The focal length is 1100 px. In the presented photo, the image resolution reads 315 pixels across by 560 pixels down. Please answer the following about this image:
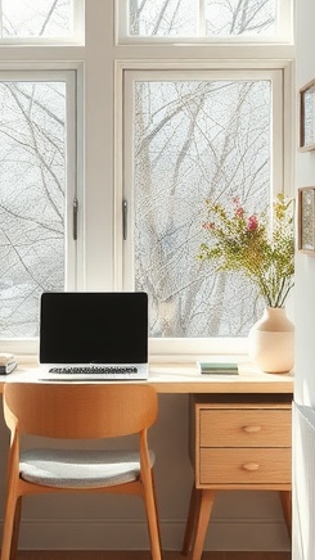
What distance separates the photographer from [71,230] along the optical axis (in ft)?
14.9

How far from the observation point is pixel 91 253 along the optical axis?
4.51m

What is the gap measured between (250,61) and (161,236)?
0.81 m

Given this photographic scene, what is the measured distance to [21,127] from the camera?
4.55 m

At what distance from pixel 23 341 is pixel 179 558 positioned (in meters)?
1.08

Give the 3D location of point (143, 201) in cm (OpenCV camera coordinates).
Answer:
(-6, -33, 457)

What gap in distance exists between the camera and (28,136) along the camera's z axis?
4.55m

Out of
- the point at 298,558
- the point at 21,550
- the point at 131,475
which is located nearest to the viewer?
the point at 298,558

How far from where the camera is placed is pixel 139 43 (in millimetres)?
4526

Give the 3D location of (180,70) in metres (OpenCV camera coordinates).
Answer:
(0.10, -0.87, 4.55)

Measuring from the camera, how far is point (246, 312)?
459 centimetres

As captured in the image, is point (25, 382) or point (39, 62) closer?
point (25, 382)

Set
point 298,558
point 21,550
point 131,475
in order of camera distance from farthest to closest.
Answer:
point 21,550, point 131,475, point 298,558

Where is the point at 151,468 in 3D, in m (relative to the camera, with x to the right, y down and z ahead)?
(-0.02, 0.65, 3.80)

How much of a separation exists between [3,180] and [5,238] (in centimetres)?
24

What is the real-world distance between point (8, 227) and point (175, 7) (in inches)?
45.5

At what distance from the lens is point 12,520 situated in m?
3.82

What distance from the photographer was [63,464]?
3.97 meters

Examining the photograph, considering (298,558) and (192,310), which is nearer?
(298,558)

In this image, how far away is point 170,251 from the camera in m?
4.57

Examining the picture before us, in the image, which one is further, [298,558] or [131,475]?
[131,475]

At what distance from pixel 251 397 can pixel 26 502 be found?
3.62ft

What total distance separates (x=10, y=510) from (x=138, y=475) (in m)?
0.45
